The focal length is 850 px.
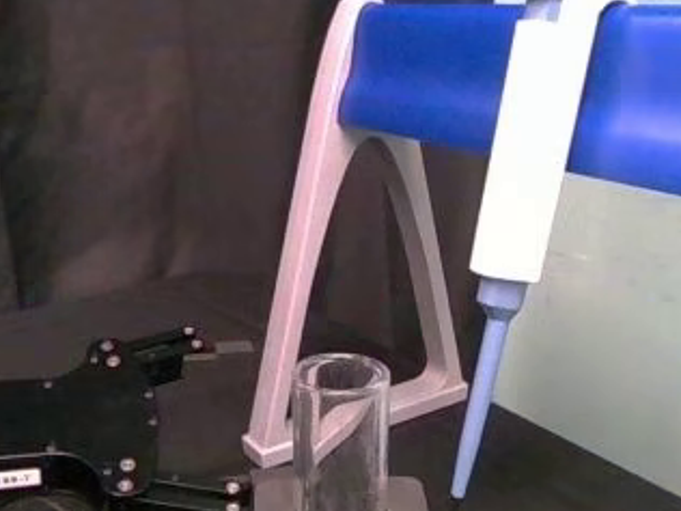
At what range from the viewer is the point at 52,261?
0.792m

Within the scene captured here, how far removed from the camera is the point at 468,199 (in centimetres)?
91.5

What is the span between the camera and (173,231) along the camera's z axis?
2.804 ft

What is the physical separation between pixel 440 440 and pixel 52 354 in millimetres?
327

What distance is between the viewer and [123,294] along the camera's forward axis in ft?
2.689

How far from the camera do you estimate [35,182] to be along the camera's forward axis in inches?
29.73

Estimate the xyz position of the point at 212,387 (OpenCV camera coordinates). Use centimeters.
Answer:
(-9.6, 9.7, 62.5)

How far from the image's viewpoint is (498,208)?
0.347 meters

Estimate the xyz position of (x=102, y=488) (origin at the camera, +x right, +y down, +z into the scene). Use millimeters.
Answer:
(-93, 91, 325)

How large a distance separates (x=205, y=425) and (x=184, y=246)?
0.326 metres

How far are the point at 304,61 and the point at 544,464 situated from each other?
0.479 metres

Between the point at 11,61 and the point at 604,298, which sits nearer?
the point at 11,61

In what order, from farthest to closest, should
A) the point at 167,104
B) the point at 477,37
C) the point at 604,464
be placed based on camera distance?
the point at 167,104
the point at 604,464
the point at 477,37

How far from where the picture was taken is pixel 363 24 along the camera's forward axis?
0.477 meters

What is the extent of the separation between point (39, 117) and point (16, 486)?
48.3 centimetres

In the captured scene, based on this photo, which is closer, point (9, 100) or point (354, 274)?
point (9, 100)

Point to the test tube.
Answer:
(341,430)

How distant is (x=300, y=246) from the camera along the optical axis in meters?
0.507
